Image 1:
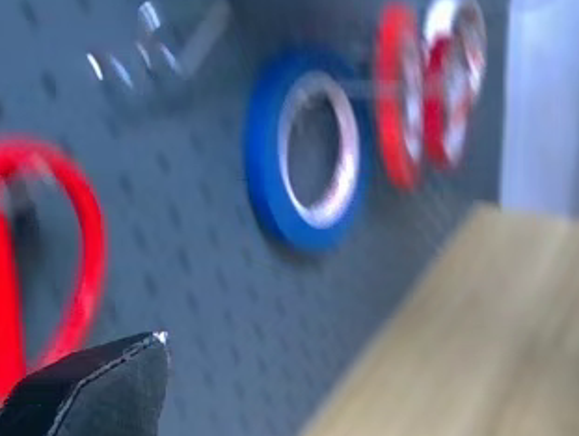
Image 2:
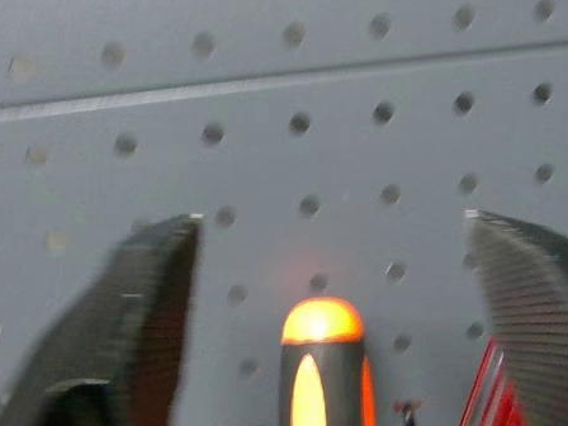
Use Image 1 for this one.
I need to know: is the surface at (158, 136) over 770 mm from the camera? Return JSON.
{"value": false}

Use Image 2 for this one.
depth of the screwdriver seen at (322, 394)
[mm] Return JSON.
{"value_mm": 147}

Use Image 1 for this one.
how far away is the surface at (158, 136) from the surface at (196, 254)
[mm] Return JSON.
{"value_mm": 65}

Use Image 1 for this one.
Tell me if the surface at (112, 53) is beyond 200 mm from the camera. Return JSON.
{"value": true}

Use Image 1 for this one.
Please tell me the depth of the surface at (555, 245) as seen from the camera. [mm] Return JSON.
{"value_mm": 666}

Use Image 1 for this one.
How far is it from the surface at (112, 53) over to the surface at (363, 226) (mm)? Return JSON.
{"value_mm": 289}

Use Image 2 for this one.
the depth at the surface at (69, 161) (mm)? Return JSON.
{"value_mm": 145}

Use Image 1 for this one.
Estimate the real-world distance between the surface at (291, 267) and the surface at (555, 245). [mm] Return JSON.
{"value_mm": 330}

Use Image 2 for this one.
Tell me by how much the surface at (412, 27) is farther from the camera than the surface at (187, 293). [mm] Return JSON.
{"value_mm": 58}

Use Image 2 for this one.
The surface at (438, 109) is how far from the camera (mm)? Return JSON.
{"value_mm": 150}

